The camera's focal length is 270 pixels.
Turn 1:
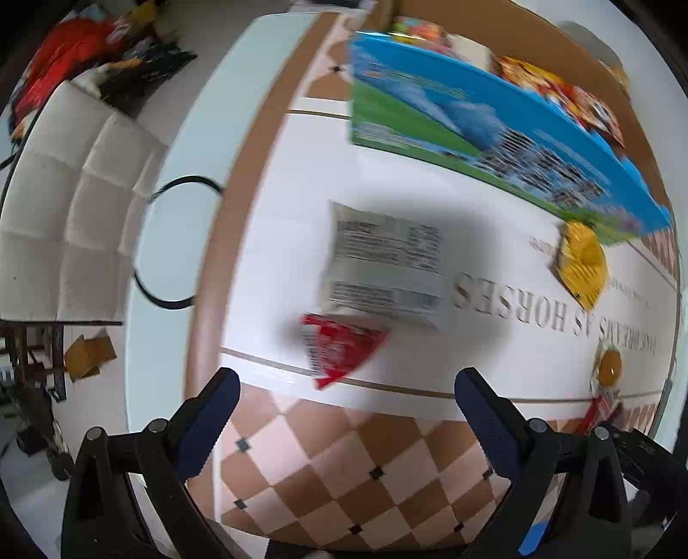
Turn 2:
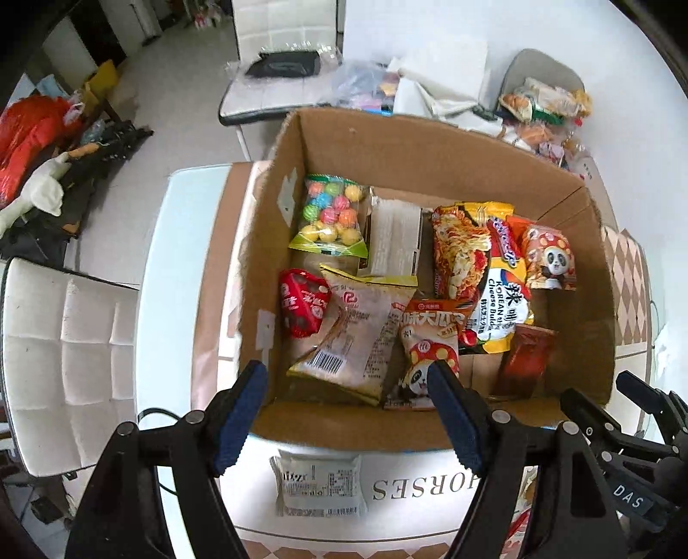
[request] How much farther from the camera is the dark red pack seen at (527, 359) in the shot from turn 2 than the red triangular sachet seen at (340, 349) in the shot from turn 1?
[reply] 3.6cm.
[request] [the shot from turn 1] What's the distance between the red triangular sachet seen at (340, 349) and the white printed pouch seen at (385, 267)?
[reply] 7.1cm.
